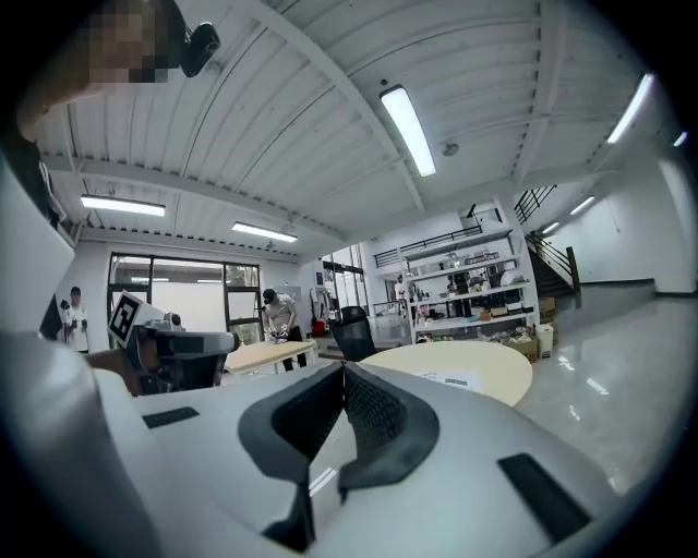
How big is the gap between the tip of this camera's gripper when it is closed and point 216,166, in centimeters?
240.7

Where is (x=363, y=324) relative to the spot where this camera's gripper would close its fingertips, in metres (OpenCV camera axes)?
(0.204, 0.384, 1.595)

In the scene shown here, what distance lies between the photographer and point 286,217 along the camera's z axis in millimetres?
2625

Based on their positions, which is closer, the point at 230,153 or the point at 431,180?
the point at 230,153

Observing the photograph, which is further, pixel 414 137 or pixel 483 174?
pixel 483 174

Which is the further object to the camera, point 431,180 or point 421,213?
point 421,213

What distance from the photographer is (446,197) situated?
2683 mm

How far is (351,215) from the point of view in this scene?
3.146 metres

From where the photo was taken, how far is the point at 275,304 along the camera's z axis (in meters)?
2.351

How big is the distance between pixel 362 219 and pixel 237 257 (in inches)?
126.34

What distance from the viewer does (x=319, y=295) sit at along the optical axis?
515.1 cm

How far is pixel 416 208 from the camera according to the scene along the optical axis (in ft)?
9.996

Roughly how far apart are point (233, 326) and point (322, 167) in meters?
3.928

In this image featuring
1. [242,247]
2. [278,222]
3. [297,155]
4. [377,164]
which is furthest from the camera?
[242,247]

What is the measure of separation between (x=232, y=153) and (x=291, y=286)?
350.0 cm

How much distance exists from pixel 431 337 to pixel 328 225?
2.959 m

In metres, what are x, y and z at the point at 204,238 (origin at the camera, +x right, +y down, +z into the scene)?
(-3.008, -0.962, 2.836)

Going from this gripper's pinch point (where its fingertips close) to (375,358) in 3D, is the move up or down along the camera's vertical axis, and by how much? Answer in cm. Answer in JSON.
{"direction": "down", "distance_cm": 49.7}

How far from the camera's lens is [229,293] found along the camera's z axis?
3561mm

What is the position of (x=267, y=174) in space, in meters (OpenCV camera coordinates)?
(-0.984, -1.379, 1.767)

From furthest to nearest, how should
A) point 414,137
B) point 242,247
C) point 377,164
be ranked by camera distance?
1. point 242,247
2. point 377,164
3. point 414,137

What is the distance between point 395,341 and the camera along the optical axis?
336.1cm

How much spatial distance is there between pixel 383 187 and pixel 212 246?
370.6 cm

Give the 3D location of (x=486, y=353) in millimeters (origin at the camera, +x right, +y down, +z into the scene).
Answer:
(812, 405, 727)

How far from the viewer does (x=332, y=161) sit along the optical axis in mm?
1764

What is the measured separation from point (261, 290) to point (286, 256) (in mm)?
1226

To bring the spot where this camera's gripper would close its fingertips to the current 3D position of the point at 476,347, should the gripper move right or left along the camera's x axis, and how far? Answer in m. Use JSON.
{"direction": "right", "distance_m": 0.859}
